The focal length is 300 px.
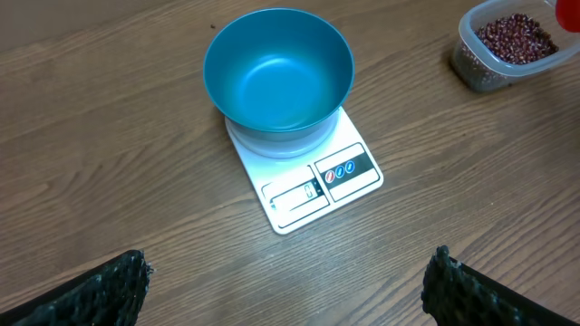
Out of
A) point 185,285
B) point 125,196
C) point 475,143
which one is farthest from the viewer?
point 475,143

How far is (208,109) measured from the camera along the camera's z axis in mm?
423

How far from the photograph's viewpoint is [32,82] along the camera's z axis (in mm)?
439

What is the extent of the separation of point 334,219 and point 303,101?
0.506ft

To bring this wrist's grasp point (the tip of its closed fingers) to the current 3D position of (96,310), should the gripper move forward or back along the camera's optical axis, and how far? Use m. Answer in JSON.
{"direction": "back", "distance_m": 0.022}

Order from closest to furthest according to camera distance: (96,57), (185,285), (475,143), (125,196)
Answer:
(185,285)
(125,196)
(475,143)
(96,57)

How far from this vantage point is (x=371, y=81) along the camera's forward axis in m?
0.442

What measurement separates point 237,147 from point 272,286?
173 mm

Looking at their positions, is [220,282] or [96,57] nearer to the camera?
[220,282]

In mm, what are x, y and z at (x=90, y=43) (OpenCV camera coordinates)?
(-323, -192, 468)

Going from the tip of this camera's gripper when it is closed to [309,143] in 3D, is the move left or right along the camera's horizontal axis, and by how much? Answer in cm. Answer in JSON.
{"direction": "right", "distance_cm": 2.3}

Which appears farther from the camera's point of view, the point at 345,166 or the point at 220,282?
the point at 345,166

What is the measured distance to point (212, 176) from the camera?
38.5 cm

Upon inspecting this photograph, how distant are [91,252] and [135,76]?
0.843 feet

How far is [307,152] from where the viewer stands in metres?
0.371

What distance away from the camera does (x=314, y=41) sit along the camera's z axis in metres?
0.373

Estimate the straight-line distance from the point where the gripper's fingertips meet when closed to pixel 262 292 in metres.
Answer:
0.267

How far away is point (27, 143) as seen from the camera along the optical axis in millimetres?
402

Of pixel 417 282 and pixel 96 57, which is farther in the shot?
pixel 96 57

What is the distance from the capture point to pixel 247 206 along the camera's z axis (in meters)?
0.371

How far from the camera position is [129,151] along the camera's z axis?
0.398 m

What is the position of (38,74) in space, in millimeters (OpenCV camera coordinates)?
(-386, -136, 445)

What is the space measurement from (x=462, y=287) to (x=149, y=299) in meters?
0.347

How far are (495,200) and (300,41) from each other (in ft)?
1.066

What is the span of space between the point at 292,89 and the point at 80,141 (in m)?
0.301

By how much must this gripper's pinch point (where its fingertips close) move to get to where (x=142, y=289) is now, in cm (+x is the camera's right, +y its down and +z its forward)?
(-4.7, 0.7, 0.0)

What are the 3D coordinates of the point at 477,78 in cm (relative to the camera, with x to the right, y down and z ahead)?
(26.1, -12.0, 41.0)
